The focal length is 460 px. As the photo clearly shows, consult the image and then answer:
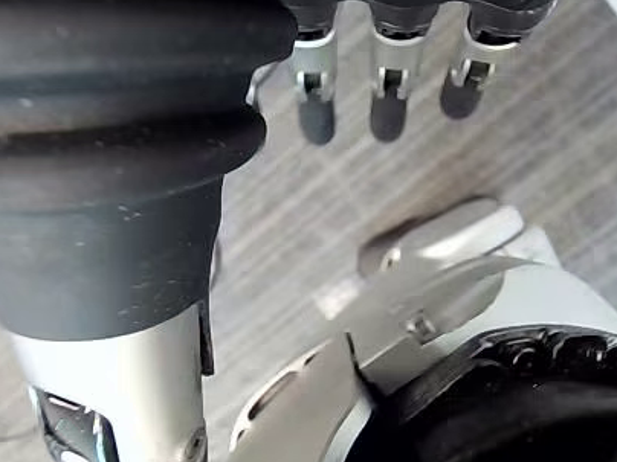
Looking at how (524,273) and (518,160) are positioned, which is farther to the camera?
(518,160)

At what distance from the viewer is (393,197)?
0.625m

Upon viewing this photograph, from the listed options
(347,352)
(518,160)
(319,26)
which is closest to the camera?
(347,352)

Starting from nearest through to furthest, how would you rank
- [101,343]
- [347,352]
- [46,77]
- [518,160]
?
1. [46,77]
2. [101,343]
3. [347,352]
4. [518,160]

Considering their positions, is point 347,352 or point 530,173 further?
point 530,173

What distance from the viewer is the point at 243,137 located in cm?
5.6

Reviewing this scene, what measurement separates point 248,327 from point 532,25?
63.5 cm

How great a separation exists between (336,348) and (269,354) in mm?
627

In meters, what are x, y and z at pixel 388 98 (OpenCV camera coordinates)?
(0.030, -0.050, 0.174)

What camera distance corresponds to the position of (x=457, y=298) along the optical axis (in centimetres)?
9.4

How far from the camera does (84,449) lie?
0.229 ft

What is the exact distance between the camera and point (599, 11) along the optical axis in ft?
1.986

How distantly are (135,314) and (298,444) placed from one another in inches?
1.26

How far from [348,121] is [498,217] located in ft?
0.771

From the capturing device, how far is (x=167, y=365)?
68mm

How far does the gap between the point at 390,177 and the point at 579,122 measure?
11.02 inches

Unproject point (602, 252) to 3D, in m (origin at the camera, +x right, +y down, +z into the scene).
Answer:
(0.428, 0.031, 0.650)

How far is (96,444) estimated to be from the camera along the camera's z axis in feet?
0.227

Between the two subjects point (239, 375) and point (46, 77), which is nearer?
point (46, 77)

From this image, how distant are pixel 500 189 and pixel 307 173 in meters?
0.258

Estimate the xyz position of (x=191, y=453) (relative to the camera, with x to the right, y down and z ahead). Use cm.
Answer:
(-2.0, 3.8, 7.9)

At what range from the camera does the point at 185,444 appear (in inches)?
3.06

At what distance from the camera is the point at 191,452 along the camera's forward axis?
79 millimetres
